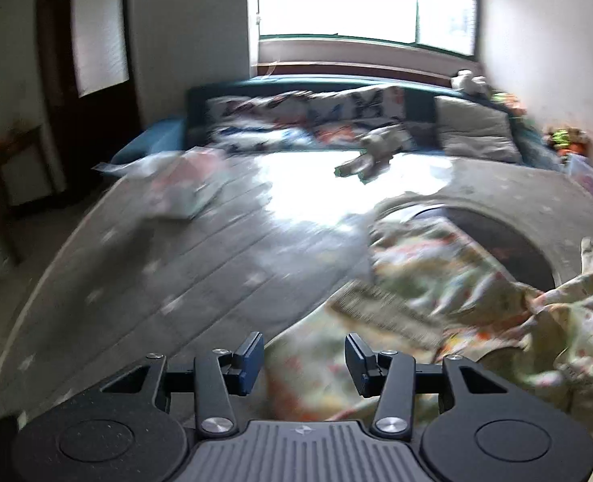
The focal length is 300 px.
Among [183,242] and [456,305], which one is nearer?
[456,305]

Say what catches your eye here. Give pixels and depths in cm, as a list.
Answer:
- bed (206, 265): 31.5 cm

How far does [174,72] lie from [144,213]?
1660 mm

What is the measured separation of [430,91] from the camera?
163.7 cm

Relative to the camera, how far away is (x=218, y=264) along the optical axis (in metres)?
0.316

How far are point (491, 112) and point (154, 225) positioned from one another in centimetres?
214.5

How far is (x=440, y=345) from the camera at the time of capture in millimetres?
215

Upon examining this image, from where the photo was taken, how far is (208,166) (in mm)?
425

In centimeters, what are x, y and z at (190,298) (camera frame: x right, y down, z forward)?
(-10.4, 5.5, 27.6)

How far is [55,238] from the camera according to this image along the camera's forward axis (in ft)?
5.346

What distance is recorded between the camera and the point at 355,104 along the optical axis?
158.6 centimetres

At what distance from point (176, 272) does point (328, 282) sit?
16.3cm

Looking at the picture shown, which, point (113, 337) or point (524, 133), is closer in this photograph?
point (113, 337)

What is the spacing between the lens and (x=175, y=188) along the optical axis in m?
0.374

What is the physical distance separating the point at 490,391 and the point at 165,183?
1.337 ft

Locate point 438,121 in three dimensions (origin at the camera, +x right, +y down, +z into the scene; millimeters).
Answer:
(921, -807, 1707)

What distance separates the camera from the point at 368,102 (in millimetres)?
1592

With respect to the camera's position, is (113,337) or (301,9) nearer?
(113,337)
